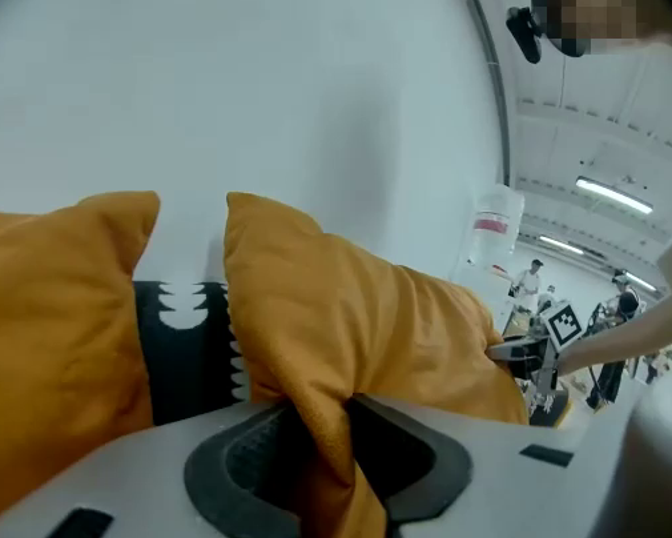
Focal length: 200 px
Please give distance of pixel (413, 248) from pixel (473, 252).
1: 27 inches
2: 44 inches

1

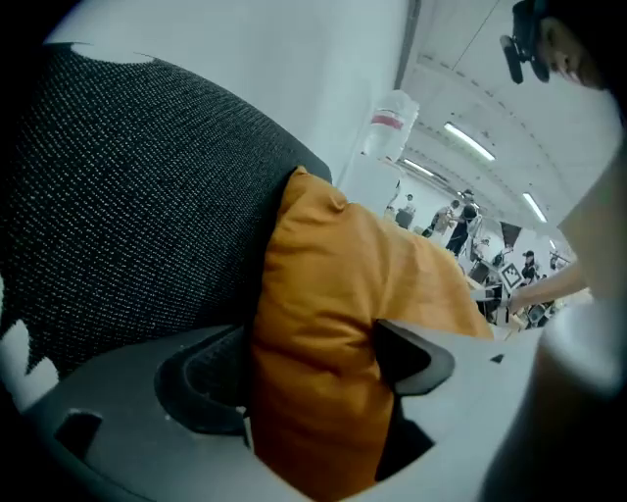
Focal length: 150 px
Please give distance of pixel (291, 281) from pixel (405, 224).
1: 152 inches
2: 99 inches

1

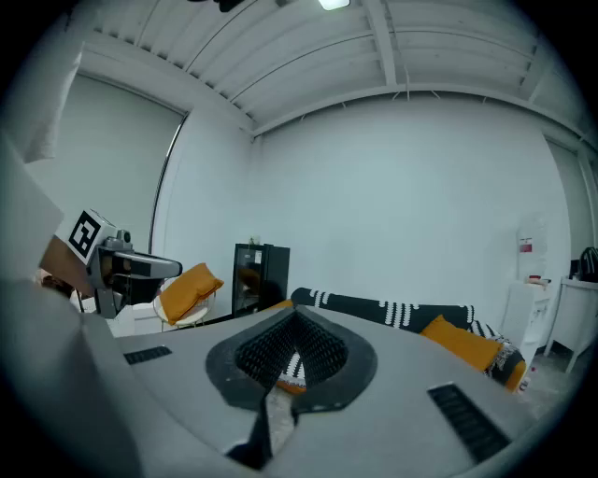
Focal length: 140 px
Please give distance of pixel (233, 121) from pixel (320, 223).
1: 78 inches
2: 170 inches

1

